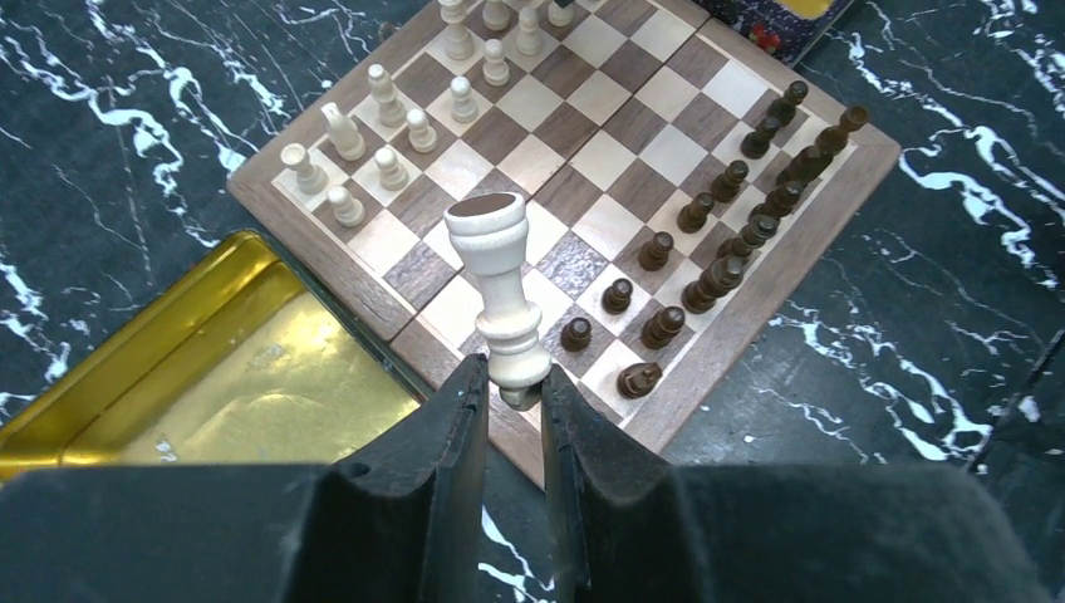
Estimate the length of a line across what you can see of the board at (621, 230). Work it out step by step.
Physical size ≈ 28.3 cm
Edge pixels: (388, 40), (752, 336)
Size in the image = √((752 − 388)² + (336 − 40)²) = 469 px
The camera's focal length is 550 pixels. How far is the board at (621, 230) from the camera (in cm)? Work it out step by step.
Distance from the camera = focal length × physical size ÷ size in the image = 550 × 28.3 ÷ 469 = 33.2 cm
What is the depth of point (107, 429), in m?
0.300
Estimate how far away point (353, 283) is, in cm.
29.9
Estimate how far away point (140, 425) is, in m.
0.301
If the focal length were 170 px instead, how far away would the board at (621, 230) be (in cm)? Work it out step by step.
Distance from the camera = focal length × physical size ÷ size in the image = 170 × 28.3 ÷ 469 = 10.3 cm
